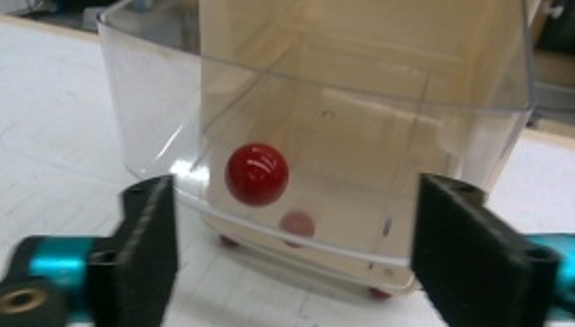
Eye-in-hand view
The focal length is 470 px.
Q: Work out whether the spot at pixel (x=407, y=43) or the spot at pixel (x=563, y=142) is the more distant one.
1. the spot at pixel (x=563, y=142)
2. the spot at pixel (x=407, y=43)
A: 1.
Q: closer to camera: the spot at pixel (x=558, y=139) or the spot at pixel (x=107, y=172)?
1. the spot at pixel (x=558, y=139)
2. the spot at pixel (x=107, y=172)
A: 2.
Q: How far is the spot at pixel (x=407, y=43) from the spot at pixel (x=231, y=37)?
1. 30.4 cm
2. 56.8 cm
3. 16.3 cm
4. 8.7 cm
A: 3.
Q: Between the spot at pixel (x=255, y=274) and the spot at pixel (x=541, y=163), what's closest to the camera?
1. the spot at pixel (x=255, y=274)
2. the spot at pixel (x=541, y=163)
A: 1.
Q: Estimate depth: the spot at pixel (x=231, y=37).
1. 23.9 cm
2. 50.8 cm
3. 11.2 cm
A: 1.
